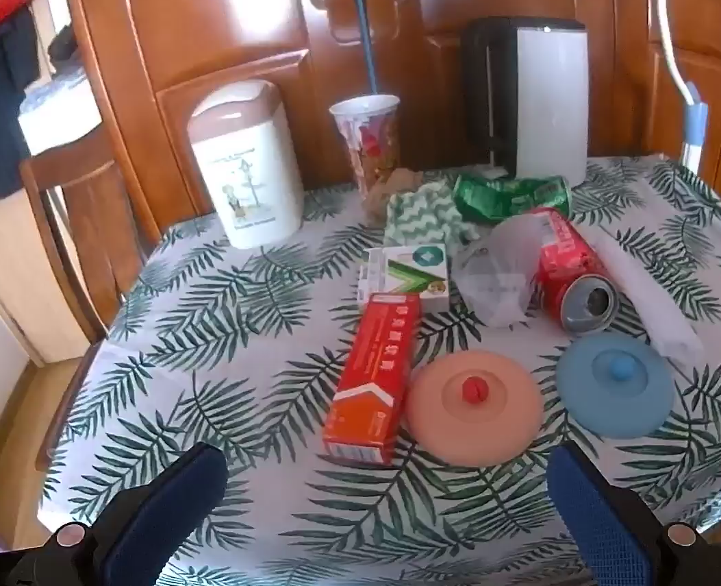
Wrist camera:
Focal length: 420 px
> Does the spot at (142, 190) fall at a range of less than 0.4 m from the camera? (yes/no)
no
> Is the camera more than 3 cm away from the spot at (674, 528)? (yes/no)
yes
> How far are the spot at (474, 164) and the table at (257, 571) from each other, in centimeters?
59.6 cm
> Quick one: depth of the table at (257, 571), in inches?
11.0 in
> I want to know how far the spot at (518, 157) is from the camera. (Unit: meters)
0.501 m
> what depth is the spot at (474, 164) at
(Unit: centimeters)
61.1 cm
